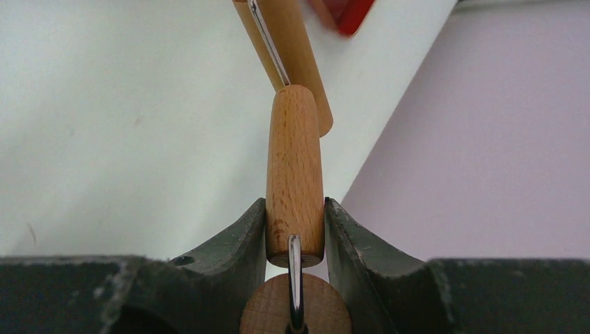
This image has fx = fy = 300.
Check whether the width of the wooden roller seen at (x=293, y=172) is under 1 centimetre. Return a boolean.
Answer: false
